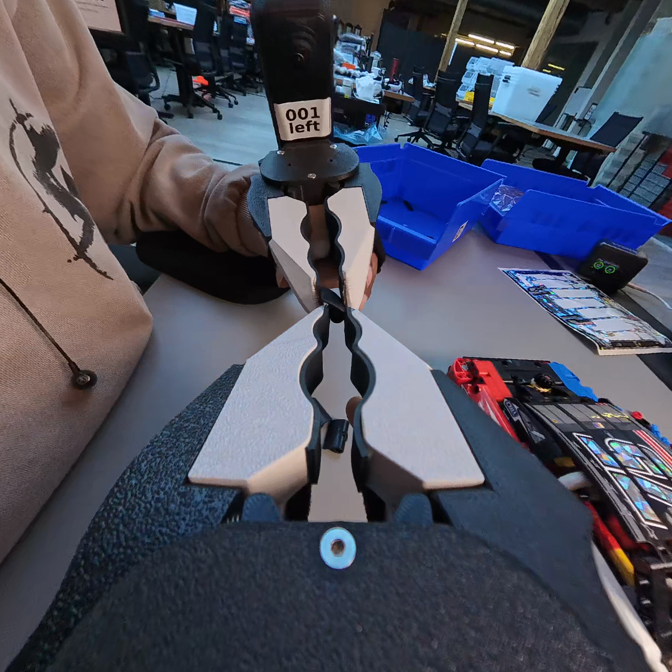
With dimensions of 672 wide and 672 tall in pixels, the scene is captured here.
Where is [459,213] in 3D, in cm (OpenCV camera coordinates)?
(15.9, -15.9, 38.5)

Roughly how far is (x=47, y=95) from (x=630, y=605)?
0.49 metres

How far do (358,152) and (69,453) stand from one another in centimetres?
53.1

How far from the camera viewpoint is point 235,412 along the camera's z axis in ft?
0.26

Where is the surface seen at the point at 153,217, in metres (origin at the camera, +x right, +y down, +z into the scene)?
(-0.204, -0.134, 0.342)

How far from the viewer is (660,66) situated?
12.218 feet

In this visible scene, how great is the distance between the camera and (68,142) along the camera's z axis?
0.875 ft

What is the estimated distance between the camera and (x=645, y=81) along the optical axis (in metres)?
3.89

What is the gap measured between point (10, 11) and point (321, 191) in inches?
9.24

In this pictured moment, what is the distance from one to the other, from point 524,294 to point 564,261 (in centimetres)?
22.3

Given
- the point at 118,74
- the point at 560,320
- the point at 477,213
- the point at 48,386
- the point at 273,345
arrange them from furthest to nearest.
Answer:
1. the point at 118,74
2. the point at 477,213
3. the point at 560,320
4. the point at 48,386
5. the point at 273,345

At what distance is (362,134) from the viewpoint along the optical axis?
7.538 ft

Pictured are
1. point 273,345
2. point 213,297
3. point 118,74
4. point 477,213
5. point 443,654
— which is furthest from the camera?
point 118,74

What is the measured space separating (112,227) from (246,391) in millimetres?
369

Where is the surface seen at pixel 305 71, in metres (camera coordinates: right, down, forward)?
(-0.018, -0.162, 0.185)

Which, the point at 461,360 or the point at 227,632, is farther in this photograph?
the point at 461,360

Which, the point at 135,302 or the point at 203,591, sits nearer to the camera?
the point at 203,591

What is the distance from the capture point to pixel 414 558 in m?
0.05

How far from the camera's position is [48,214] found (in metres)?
0.18

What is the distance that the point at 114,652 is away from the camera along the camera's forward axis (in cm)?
4.0

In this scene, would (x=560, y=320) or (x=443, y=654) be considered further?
(x=560, y=320)

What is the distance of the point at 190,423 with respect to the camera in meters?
0.08

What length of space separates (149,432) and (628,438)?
0.30m
